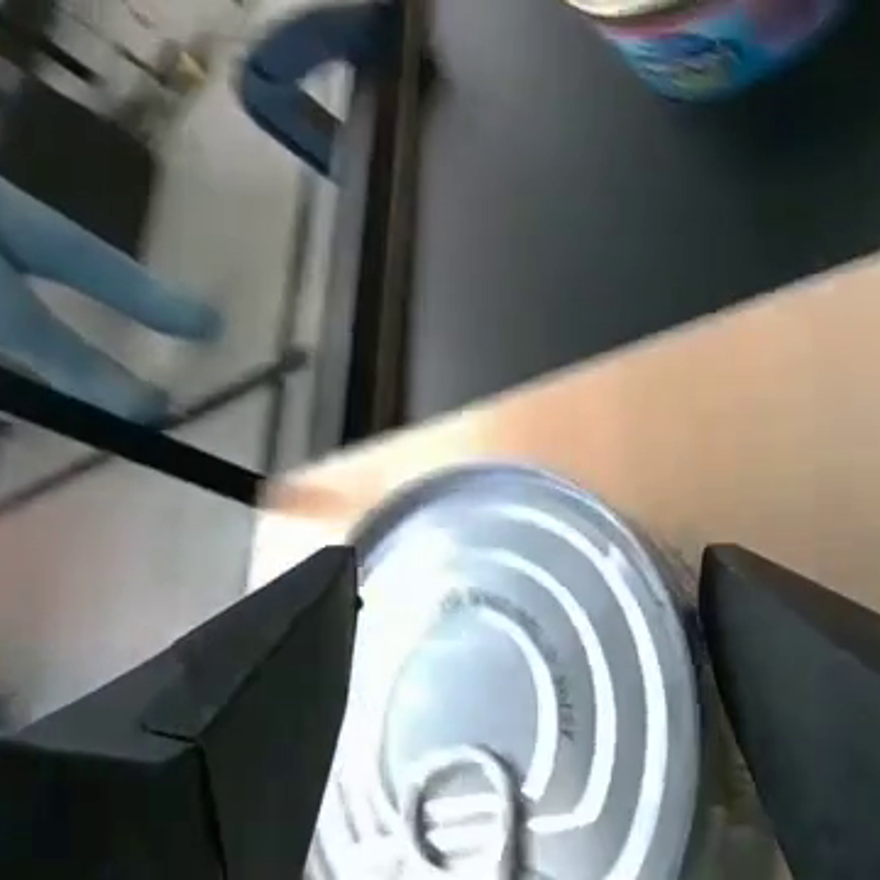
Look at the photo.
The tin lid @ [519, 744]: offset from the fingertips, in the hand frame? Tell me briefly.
The tin lid @ [519, 744] is 0.3 centimeters to the left, 1.9 centimeters down and 1.0 centimeters back.
